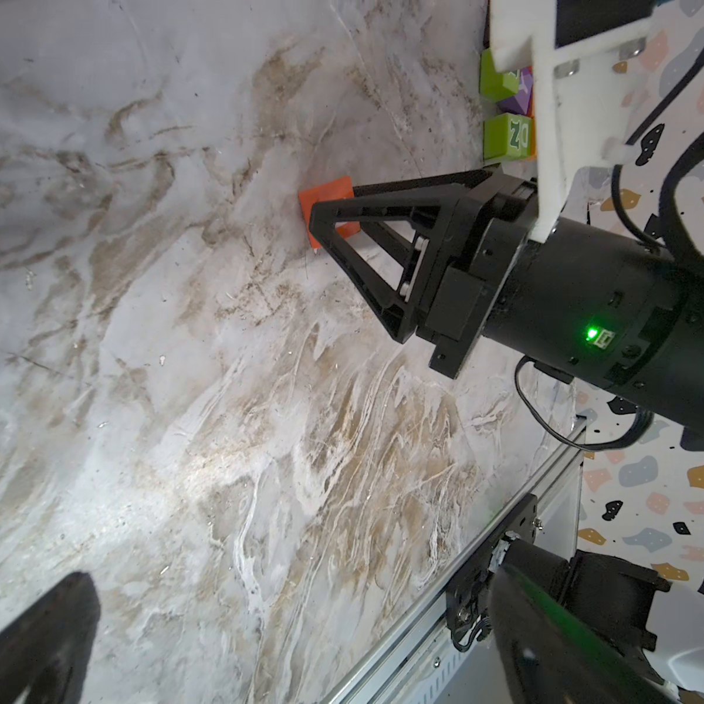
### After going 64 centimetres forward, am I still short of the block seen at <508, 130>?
no

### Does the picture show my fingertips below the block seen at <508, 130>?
yes

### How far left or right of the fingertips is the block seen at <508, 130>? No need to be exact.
right by 17 centimetres

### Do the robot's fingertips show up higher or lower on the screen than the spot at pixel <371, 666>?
higher

